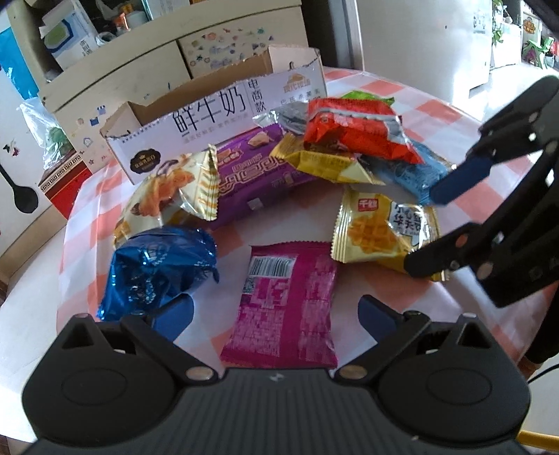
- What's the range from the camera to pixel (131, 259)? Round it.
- 13 centimeters
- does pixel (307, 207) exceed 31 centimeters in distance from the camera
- nope
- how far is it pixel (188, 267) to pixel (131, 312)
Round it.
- 5 centimeters
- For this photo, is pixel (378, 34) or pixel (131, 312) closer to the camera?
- pixel (131, 312)
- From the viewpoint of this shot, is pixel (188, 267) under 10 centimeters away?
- nope
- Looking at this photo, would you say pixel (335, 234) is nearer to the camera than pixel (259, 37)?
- yep
